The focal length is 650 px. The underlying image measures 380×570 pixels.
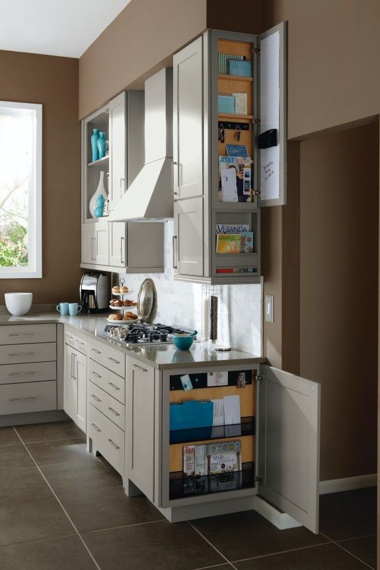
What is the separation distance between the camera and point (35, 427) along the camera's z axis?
17.1 feet

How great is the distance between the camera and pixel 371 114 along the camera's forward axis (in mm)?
2582

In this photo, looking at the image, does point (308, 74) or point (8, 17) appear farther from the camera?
point (8, 17)

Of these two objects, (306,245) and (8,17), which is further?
(8,17)

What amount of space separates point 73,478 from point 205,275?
160 centimetres

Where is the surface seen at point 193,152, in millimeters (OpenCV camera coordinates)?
(22, -721, 3518)

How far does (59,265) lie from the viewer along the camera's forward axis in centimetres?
589

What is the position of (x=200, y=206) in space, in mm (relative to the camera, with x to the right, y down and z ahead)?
(57, -422, 3461)

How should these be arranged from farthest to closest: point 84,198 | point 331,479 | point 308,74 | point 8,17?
point 84,198 → point 8,17 → point 331,479 → point 308,74

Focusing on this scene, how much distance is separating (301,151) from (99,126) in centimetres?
299

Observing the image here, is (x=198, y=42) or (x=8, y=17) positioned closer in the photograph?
(x=198, y=42)

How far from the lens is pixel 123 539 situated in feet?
10.4

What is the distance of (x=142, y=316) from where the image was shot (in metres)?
5.00

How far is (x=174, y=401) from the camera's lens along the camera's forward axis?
10.8 ft

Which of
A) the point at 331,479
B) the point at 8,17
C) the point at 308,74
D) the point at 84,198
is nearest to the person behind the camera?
the point at 308,74

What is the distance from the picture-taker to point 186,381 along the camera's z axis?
3.28 m

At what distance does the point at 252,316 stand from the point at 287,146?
3.03 ft

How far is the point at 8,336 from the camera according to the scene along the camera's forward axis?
5129 mm

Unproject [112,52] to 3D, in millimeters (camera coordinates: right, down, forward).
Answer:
(-583, -1754, 4863)

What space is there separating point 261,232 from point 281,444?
3.61 ft

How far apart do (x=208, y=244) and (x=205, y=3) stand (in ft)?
4.04

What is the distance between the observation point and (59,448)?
4621 millimetres

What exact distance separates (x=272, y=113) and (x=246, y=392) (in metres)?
1.46
